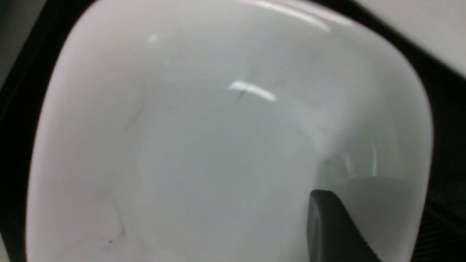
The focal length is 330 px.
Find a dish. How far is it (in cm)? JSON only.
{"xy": [200, 145], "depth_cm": 13.7}
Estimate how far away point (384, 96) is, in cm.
11.9
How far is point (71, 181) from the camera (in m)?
0.133
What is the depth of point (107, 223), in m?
0.136
